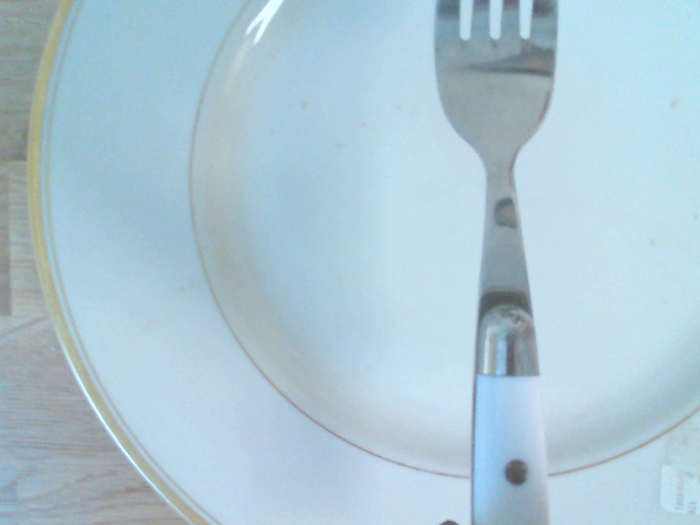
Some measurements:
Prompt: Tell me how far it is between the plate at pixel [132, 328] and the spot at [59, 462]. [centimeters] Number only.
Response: 5.0

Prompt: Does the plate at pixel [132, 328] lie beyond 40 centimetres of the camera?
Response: No.

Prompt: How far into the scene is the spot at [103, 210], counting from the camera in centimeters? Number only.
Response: 18.9

